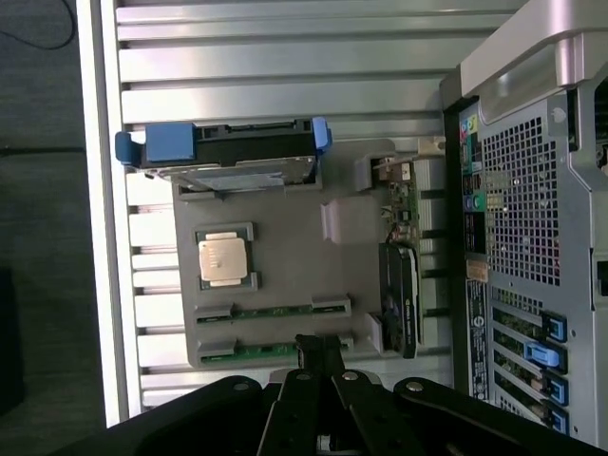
- For the spot at (68, 272) and the spot at (294, 159), how much farther from the camera is the first (m)? Round it.
- ~0.98 m
- the depth at the spot at (79, 370) (m)? Round it.
- ~1.20 m
- Tell me how far into the scene the spot at (475, 359) sits, measured from the camera. I need it in m. Round it.
- ~0.36 m
